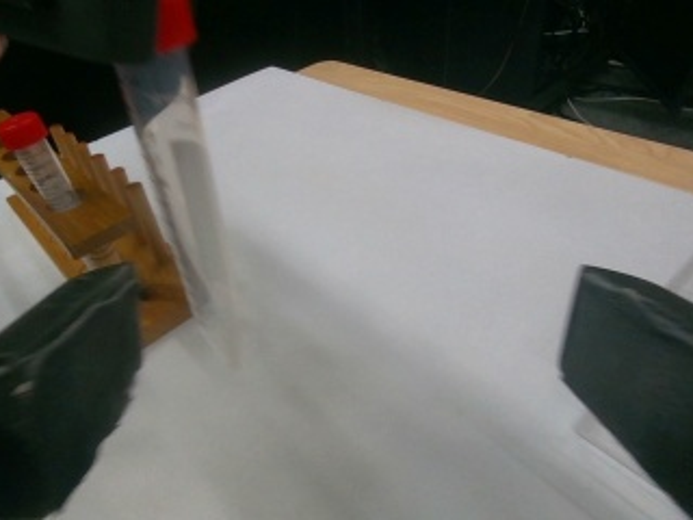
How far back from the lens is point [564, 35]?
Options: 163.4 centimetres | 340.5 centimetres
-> 163.4 centimetres
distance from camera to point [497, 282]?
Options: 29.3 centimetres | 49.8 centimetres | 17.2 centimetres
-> 29.3 centimetres
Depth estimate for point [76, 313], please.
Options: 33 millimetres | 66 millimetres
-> 66 millimetres
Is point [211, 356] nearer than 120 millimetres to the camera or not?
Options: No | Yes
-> No
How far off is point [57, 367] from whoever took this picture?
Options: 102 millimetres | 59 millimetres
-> 59 millimetres
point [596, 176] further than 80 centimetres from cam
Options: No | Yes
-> No
